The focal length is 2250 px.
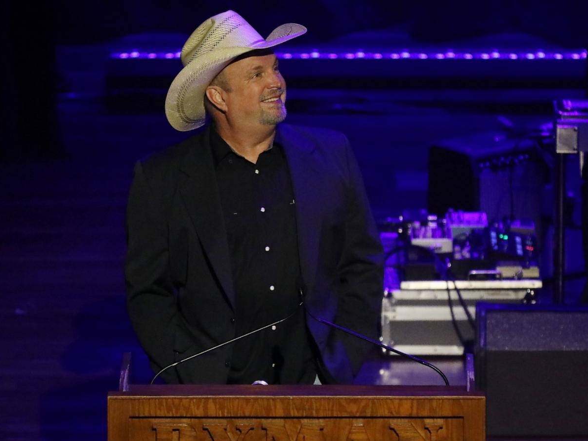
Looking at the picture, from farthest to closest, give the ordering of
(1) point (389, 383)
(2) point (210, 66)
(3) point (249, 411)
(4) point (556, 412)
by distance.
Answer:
(1) point (389, 383) → (4) point (556, 412) → (2) point (210, 66) → (3) point (249, 411)

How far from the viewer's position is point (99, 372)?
1041 centimetres

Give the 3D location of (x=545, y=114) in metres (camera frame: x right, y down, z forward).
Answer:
(2.83, -1.19, 25.40)

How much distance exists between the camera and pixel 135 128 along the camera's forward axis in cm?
2455

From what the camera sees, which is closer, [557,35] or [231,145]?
[231,145]

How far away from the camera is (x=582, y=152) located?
1034 cm

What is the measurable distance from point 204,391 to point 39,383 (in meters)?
6.20

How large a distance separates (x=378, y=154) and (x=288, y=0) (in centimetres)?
1031

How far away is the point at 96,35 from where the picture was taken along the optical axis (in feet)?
98.8

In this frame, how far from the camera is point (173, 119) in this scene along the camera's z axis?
6134 millimetres

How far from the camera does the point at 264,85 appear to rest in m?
5.62

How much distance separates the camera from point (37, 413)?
9451 mm

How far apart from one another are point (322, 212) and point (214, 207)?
0.28 metres

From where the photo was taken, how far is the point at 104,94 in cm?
2801

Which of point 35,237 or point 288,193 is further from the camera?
point 35,237

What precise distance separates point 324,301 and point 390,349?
1271mm

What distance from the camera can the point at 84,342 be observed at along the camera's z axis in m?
11.3

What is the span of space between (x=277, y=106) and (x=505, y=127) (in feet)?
25.2

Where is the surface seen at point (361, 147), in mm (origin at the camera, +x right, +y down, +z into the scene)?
(650, -707, 21695)

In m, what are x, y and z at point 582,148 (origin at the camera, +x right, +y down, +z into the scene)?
(1.32, -0.33, 10.26)

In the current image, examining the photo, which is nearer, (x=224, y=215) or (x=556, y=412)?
(x=224, y=215)

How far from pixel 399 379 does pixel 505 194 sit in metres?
2.45

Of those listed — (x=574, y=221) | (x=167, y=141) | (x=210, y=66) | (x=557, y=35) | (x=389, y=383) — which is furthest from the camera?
(x=557, y=35)
